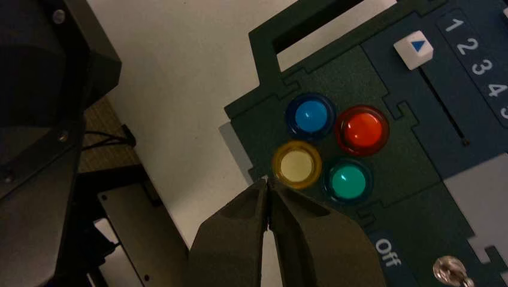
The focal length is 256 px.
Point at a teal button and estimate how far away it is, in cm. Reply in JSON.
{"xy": [347, 181], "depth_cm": 15.7}
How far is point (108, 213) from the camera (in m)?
0.40
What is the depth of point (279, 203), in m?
0.11
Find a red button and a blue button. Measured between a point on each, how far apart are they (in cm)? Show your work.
Red button: at (362, 131), depth: about 15.5 cm
Blue button: at (309, 115), depth: about 16.1 cm
Gap in the image plane: about 3.3 cm
Depth gap = 16.1 - 15.5 = 0.6 cm
Straight-line distance = sqrt(gap in the image plane^2 + depth gap^2) = sqrt(3.3^2 + 0.6^2) = 3.4 cm
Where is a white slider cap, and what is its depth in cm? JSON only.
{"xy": [415, 50], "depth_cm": 14.3}
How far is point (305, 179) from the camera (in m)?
0.17
